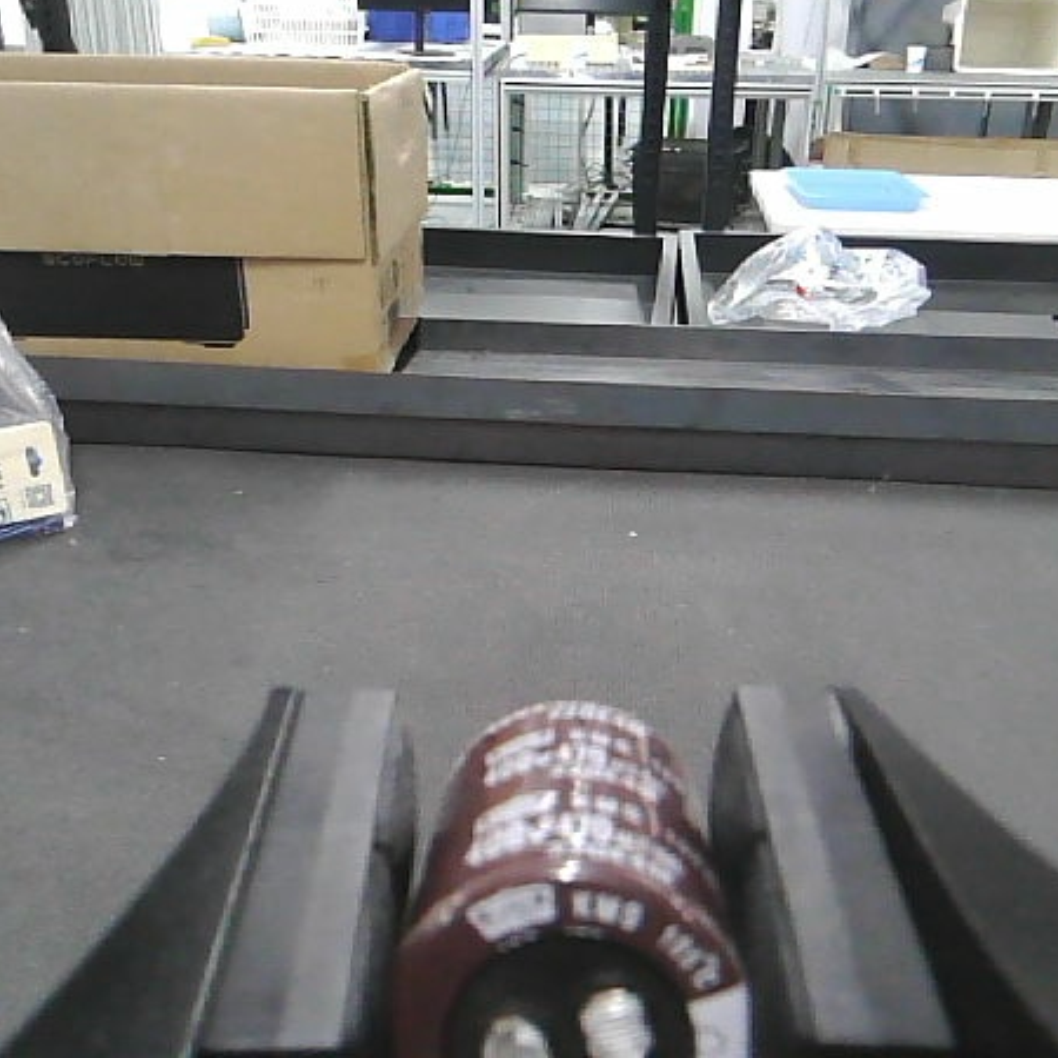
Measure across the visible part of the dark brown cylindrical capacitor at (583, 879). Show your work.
Actual span ≈ 2.5 cm
Opposite edges: (422, 879), (718, 879)
Span in the image = 718 − 422 = 296 px
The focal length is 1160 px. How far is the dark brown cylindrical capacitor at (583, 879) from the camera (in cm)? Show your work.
Distance from the camera = focal length × actual span / span in the image = 1160 × 2.5 / 296 = 9.8 cm
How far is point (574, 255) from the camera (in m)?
1.709
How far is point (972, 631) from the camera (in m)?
0.724
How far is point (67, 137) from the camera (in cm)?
87.7
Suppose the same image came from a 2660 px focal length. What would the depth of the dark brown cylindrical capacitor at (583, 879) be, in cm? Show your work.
Distance from the camera = focal length × actual span / span in the image = 2660 × 2.5 / 296 = 22.5 cm
